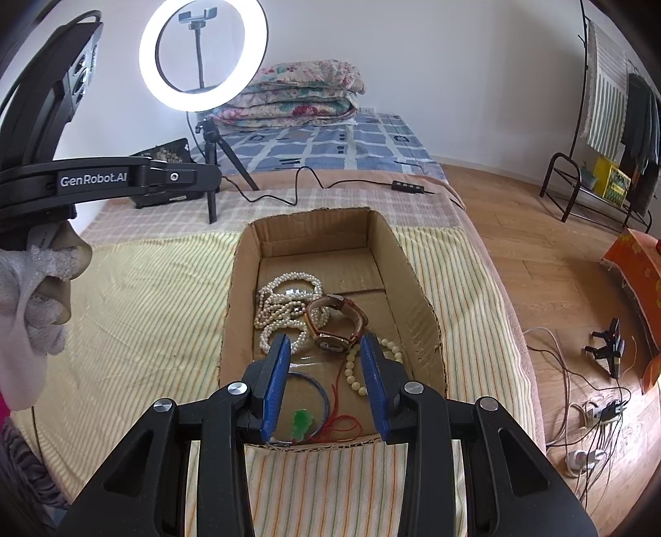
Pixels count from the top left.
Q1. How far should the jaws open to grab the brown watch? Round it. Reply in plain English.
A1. That'd be about 6 centimeters.

